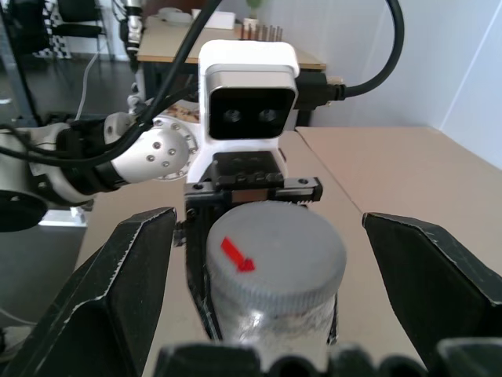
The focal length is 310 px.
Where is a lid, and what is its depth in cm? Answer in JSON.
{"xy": [275, 249], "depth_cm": 10.3}
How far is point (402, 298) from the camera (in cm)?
8.2
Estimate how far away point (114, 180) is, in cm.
24.4
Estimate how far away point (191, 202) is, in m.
0.154
